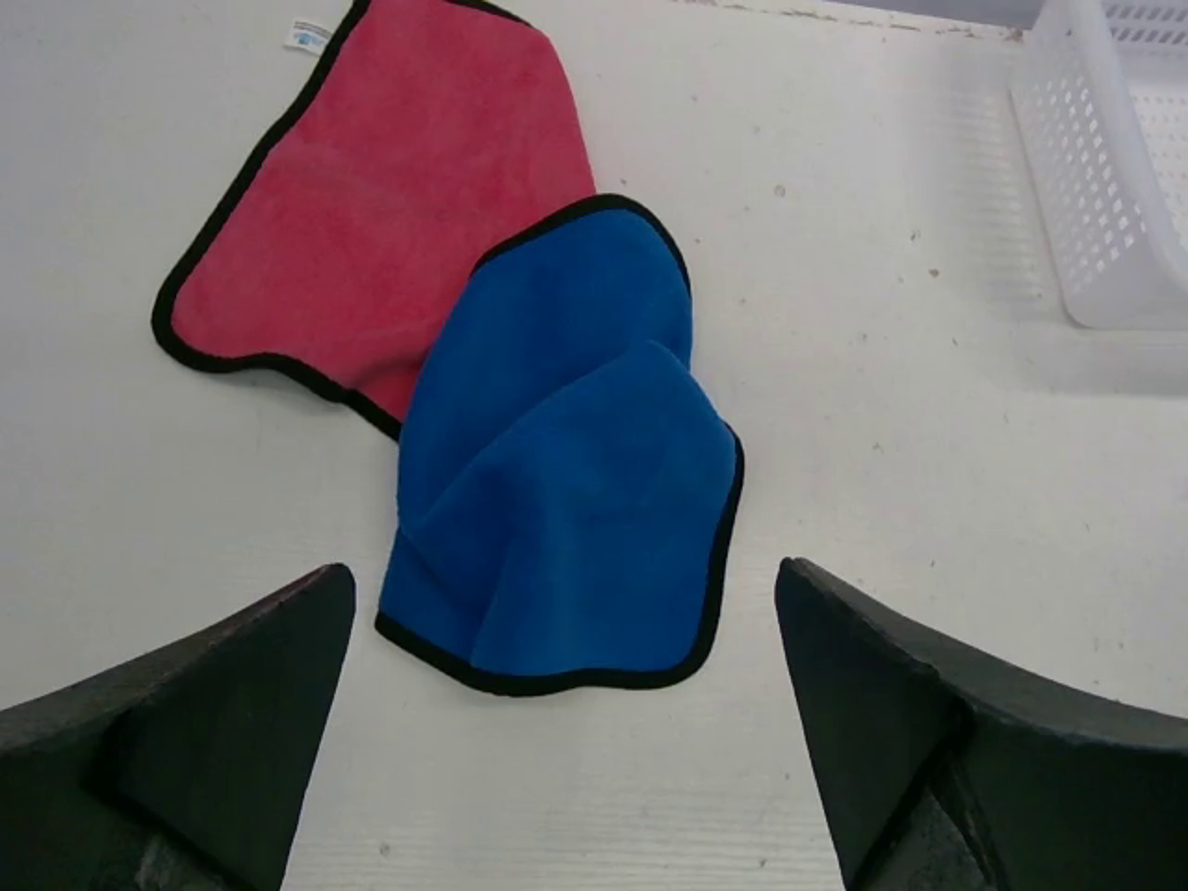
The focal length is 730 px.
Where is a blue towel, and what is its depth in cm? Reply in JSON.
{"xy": [570, 464], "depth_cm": 32.2}
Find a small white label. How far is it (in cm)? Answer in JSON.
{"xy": [307, 36], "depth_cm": 43.0}
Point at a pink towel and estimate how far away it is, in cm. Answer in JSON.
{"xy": [427, 143], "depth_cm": 41.4}
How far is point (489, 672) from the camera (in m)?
0.307
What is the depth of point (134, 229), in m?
0.384
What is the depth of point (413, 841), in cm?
32.4
